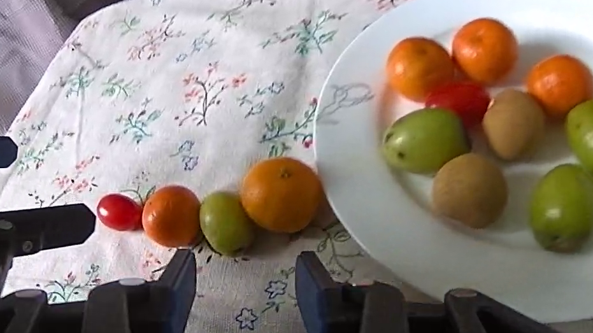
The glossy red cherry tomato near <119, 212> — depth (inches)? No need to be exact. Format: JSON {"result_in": 10}
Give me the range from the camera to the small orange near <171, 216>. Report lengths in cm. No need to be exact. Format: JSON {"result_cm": 22}
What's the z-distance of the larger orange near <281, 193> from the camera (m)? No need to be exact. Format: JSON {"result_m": 0.19}
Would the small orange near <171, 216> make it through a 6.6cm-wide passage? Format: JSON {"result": true}
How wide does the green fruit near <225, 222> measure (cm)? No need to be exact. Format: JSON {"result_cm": 2}
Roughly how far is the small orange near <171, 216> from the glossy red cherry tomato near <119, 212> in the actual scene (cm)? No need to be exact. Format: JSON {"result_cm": 4}
